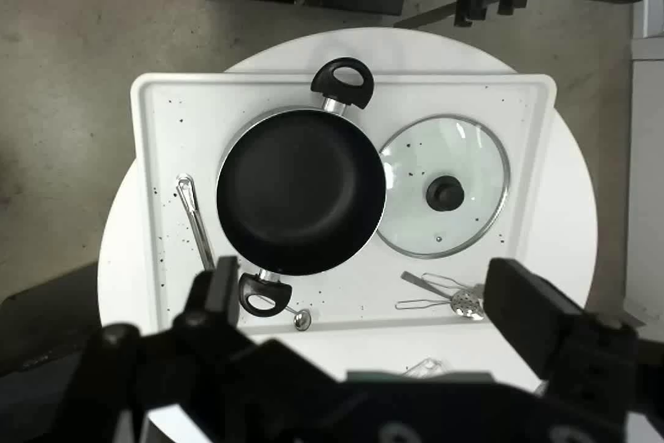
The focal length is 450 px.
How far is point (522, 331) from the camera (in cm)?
13.9
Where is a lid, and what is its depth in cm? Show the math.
Pixel: (444, 160)
Edges: (442, 256), (446, 116)
Apparent size = √((446 - 442)² + (256 - 116)²) = 140 px
Actual size ≈ 24.4 cm
Depth = focal length · actual size / apparent size = 450 · 24.4 / 140 = 78.4 cm
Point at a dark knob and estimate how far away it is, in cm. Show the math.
Pixel: (444, 195)
Edges: (426, 193), (463, 193)
Apparent size = 463 - 426 = 37 px
Actual size ≈ 5.8 cm
Depth = focal length · actual size / apparent size = 450 · 5.8 / 37 = 70.5 cm
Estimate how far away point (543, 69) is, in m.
1.50
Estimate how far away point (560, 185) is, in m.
0.79
